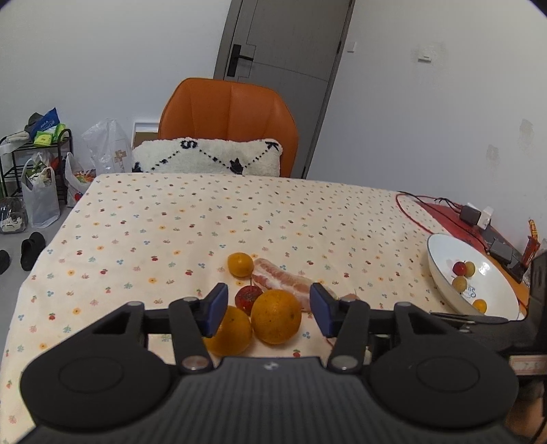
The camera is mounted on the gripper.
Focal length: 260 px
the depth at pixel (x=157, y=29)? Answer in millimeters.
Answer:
Roughly 1122 millimeters.
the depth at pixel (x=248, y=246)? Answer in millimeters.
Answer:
Roughly 295 millimeters.
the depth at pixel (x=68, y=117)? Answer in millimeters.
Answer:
Roughly 1213 millimeters.
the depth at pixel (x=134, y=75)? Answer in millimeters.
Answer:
Roughly 1256 millimeters.
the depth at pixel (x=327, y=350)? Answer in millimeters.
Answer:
Roughly 196 millimeters.
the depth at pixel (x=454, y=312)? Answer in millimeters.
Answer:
Roughly 261 millimeters.
